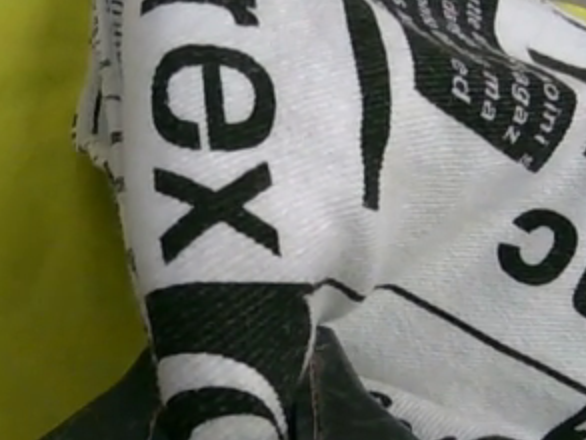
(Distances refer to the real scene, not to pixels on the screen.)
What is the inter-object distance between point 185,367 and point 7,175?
112 mm

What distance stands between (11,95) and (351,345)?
4.42 inches

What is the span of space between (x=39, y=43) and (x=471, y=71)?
0.114m

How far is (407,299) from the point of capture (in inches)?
5.99

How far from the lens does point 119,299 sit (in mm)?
189

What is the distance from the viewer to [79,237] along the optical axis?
0.627 ft

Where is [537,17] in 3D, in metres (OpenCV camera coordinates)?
(0.062, -0.051, 0.202)

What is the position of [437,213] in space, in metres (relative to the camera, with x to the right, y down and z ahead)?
(0.028, -0.001, 0.153)

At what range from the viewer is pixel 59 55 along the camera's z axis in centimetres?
20.9

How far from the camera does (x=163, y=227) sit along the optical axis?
4.31 inches

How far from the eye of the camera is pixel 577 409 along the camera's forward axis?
0.161 m

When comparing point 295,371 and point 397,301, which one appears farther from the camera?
point 397,301

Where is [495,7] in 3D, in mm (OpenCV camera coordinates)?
(48, -51, 191)

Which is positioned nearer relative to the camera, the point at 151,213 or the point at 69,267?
the point at 151,213

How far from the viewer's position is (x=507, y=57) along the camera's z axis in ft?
0.606

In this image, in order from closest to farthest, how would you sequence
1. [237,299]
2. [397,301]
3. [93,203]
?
[237,299] → [397,301] → [93,203]

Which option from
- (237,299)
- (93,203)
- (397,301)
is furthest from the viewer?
(93,203)

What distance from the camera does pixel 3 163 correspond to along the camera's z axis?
19.2cm

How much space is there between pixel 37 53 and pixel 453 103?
0.371ft

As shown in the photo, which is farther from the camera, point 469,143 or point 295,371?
point 469,143

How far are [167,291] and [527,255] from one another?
8.7cm

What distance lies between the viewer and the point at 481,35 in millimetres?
183

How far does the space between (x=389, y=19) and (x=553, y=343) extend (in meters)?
0.073
